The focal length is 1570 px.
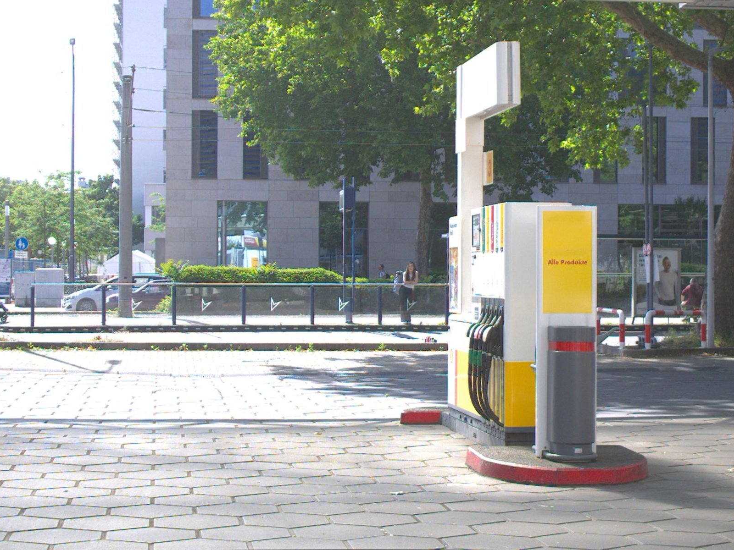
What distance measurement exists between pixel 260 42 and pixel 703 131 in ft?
87.6

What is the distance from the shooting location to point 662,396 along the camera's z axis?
18386 mm

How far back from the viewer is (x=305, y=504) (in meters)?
9.61

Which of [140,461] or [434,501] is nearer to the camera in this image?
[434,501]

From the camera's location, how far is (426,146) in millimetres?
61502

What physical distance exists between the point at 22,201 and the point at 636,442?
61014 millimetres

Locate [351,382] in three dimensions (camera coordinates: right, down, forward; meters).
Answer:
(-0.21, 1.45, 21.27)

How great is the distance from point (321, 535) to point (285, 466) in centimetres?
304

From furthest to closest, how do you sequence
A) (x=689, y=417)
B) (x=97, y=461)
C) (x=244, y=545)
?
1. (x=689, y=417)
2. (x=97, y=461)
3. (x=244, y=545)

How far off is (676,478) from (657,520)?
6.55 feet

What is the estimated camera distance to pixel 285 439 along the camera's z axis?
13377mm

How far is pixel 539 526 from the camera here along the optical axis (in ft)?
29.2

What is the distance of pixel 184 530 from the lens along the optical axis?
8679 mm

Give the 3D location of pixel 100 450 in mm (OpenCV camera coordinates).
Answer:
(-2088, 1371, 12300)

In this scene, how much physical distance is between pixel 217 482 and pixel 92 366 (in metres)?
12.6

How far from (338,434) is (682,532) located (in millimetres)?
5459

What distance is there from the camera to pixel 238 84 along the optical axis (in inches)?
2625

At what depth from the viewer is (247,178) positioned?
7714cm

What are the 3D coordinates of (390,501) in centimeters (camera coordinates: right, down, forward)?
(15, 141, 984)

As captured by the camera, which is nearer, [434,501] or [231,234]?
[434,501]

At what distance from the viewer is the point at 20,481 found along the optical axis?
418 inches

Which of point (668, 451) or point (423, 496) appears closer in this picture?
point (423, 496)

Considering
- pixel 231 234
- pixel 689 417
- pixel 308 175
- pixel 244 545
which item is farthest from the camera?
pixel 231 234
